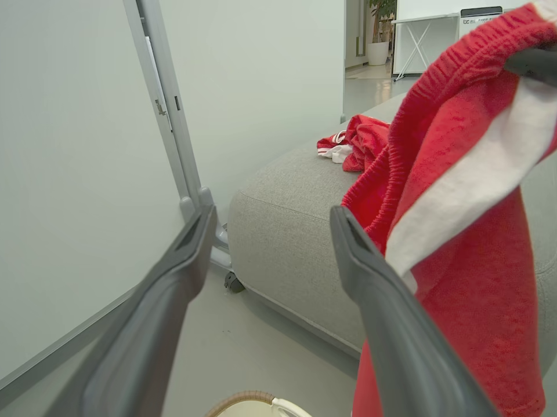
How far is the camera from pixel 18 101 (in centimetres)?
44.1

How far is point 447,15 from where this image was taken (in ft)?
9.08

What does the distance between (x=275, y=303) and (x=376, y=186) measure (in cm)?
44.0

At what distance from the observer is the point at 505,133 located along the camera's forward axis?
0.12 m

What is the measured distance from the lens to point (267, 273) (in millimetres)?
547

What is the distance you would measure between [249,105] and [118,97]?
0.41m

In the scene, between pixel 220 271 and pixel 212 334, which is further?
pixel 220 271

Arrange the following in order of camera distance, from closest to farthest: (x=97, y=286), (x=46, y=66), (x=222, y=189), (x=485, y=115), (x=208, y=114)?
(x=485, y=115), (x=46, y=66), (x=97, y=286), (x=208, y=114), (x=222, y=189)

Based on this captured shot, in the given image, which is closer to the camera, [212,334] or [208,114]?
[212,334]

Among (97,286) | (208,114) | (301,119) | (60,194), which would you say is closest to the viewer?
(60,194)

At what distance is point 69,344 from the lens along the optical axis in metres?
0.64

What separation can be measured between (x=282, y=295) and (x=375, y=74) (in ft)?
14.43

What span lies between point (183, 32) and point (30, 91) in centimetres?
36.1

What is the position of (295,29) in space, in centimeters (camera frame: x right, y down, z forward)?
(5.9, -62.6, 97.1)

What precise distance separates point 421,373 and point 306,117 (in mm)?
1177

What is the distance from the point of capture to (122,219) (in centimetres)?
64.0

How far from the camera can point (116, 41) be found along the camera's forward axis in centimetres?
54.1

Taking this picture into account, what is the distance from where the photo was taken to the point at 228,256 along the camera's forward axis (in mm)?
784

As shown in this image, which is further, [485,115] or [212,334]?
[212,334]

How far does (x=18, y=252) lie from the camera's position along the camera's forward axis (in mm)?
489

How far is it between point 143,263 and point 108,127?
1.122 ft

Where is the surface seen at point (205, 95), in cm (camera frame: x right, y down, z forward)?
(-19.4, -30.4, 74.3)

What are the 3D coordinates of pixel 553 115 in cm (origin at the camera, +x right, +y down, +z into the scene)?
(11.1, -3.7, 11.3)
